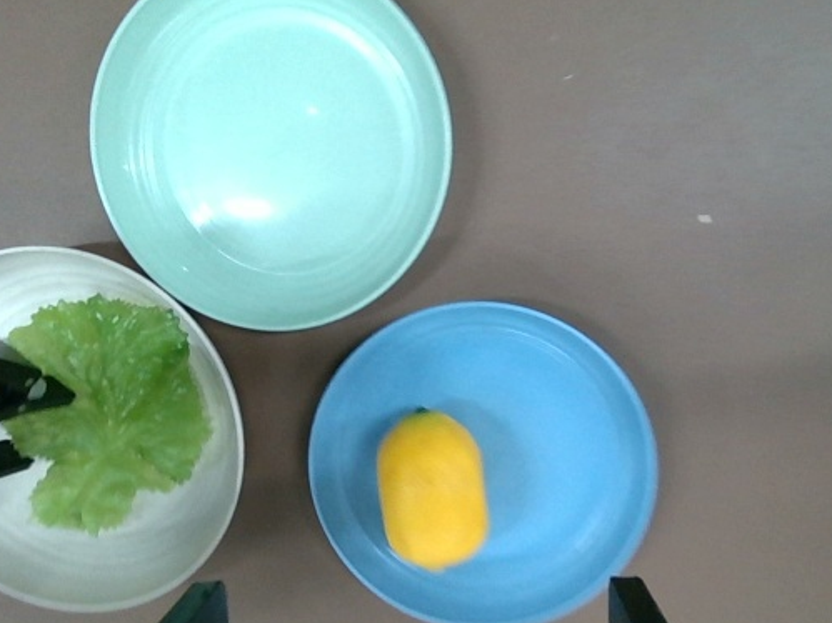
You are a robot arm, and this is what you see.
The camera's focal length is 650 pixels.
Q: To keep the part of the blue plate @ (574, 437) in view, which half of the photo should you cover, the left or right?
A: left
Q: If each were laid down on its own shelf, which would need the shorter shelf, the lemon or the blue plate @ (574, 437)?
A: the lemon
Q: For a close-range photo scan at the same distance, which of the blue plate @ (574, 437) or the lemon would take fewer shots to cover completely?
A: the lemon
